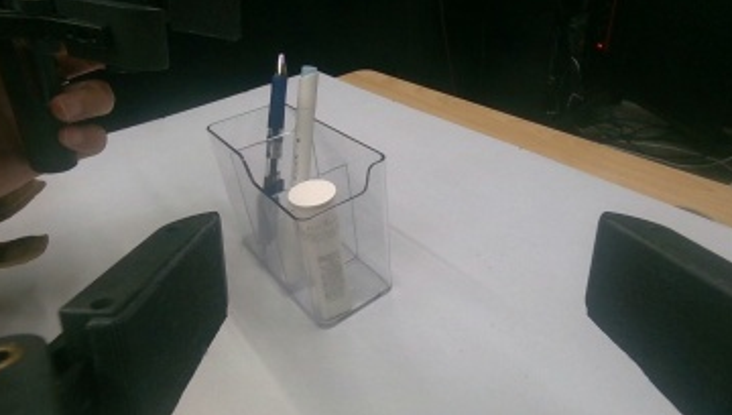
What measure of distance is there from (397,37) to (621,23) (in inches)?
42.92

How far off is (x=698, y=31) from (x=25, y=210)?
6.638ft

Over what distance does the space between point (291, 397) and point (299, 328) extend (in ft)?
0.160

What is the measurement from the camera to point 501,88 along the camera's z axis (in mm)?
1725

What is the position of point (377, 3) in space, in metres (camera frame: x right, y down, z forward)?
(0.036, -0.648, 1.395)

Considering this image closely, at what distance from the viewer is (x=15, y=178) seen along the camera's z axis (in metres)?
0.265

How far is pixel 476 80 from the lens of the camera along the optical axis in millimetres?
1749

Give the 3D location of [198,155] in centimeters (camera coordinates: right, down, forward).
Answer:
(-19.3, -6.0, 50.5)

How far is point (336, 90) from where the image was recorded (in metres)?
0.650

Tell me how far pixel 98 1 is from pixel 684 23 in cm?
202.8

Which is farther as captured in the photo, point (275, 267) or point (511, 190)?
point (511, 190)

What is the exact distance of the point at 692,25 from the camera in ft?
5.264

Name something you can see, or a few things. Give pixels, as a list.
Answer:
- clear plastic pen holder (320,228)

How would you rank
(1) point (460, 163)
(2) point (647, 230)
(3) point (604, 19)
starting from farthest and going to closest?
(3) point (604, 19) > (1) point (460, 163) > (2) point (647, 230)

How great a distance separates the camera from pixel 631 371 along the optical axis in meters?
0.240

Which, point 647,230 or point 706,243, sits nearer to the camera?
point 647,230

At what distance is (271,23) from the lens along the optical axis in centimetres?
112.7

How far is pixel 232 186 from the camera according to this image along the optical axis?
0.306 m
